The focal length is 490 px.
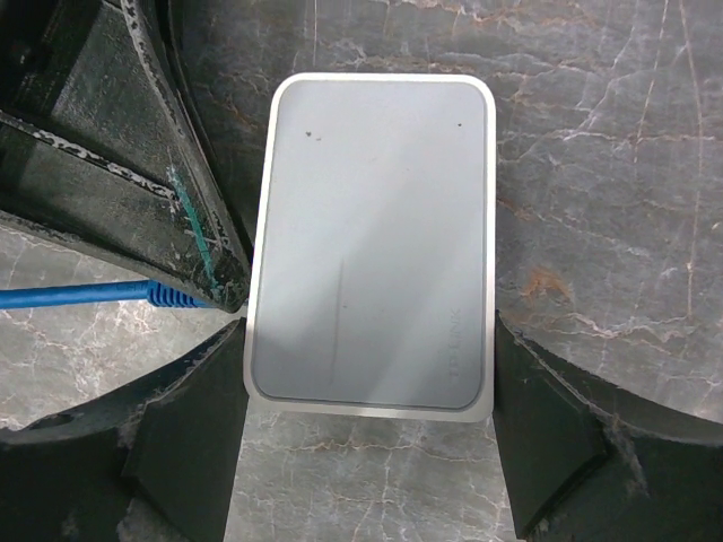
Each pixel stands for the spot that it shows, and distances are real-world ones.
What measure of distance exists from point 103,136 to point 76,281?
0.265 ft

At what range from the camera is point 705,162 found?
173 mm

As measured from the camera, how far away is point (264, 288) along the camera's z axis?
14.0 cm

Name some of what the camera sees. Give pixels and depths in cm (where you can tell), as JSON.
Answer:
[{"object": "boot", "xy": [170, 296], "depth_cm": 14.4}, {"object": "white switch", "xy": [373, 237], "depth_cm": 14.0}, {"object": "blue cable", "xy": [12, 298]}]

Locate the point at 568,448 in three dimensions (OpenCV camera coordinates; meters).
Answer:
(0.037, 0.032, 0.086)

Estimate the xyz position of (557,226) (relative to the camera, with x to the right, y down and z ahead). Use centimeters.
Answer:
(7.2, -1.6, 17.7)

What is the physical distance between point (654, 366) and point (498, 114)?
112mm

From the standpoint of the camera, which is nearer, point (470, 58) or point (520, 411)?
point (520, 411)

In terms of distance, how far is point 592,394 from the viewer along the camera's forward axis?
0.288 feet

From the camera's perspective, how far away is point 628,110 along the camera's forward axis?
17.2 cm

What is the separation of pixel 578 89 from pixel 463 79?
0.180 ft

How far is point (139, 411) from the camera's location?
8.0cm

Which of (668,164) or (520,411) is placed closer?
(520,411)

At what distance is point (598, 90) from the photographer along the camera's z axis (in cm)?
17.2

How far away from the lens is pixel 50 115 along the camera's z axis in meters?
0.126

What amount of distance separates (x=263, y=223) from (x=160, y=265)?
0.031 m

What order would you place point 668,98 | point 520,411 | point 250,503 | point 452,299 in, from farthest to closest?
point 250,503
point 668,98
point 452,299
point 520,411

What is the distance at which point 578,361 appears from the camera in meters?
0.182
